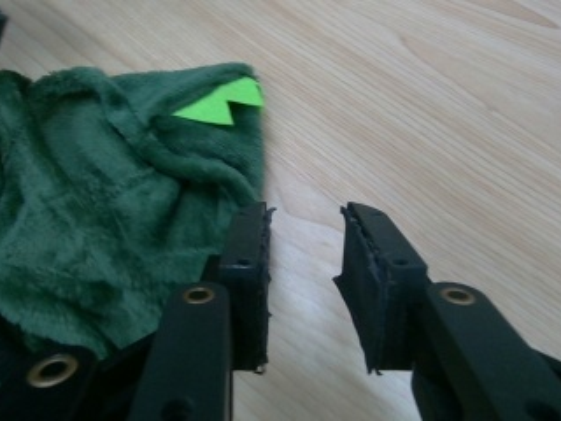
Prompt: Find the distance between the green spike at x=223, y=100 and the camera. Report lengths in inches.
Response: 6.3

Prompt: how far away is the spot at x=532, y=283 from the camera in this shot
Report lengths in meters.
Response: 0.139

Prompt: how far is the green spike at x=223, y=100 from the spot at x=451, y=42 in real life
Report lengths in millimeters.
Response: 118

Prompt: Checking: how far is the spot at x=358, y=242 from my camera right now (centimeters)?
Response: 9.1

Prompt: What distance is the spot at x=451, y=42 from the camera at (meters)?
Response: 0.188

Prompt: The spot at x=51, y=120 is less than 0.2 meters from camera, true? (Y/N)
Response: Y.

